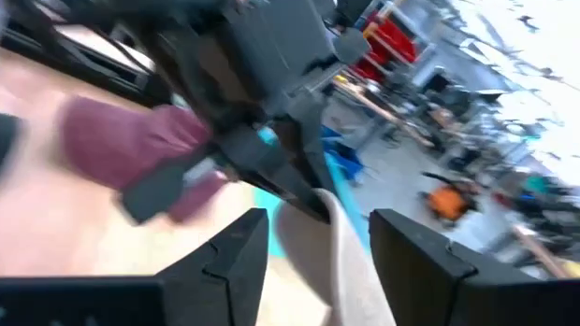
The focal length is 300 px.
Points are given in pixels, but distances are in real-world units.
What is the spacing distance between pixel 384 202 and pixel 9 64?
2934mm

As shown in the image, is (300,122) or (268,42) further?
(300,122)

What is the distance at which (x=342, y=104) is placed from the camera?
4.147 m

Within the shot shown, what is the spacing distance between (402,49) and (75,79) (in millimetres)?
4188

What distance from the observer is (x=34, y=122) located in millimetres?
346

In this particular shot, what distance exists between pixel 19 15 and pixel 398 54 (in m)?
4.213

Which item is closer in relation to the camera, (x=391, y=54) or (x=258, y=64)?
(x=258, y=64)

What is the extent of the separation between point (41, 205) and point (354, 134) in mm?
3121

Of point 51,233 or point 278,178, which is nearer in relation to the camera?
point 278,178

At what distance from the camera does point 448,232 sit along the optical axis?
10.617 feet

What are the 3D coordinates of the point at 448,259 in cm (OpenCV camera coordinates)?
(3.5, 2.1, 6.7)

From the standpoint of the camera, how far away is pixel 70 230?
0.940ft

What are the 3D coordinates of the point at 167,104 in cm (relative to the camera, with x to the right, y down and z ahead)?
(-19.9, -9.6, 49.6)

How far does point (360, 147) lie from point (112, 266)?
2932 millimetres

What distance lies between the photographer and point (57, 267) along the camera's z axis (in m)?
0.258

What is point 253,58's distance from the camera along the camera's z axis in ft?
0.445

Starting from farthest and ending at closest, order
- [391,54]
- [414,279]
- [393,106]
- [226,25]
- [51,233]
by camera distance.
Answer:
[391,54] → [393,106] → [51,233] → [226,25] → [414,279]

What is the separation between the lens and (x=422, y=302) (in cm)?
7.2

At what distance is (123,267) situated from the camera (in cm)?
29.2

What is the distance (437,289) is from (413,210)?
3535 mm

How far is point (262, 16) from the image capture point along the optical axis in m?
0.128

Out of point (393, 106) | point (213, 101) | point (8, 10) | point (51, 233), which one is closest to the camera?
point (213, 101)

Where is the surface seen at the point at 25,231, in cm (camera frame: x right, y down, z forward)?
(-23.1, 5.9, 26.3)
